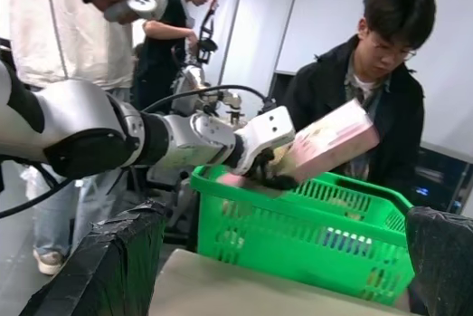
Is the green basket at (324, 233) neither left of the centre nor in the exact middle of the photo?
Yes.
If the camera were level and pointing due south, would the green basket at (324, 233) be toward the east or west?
West.
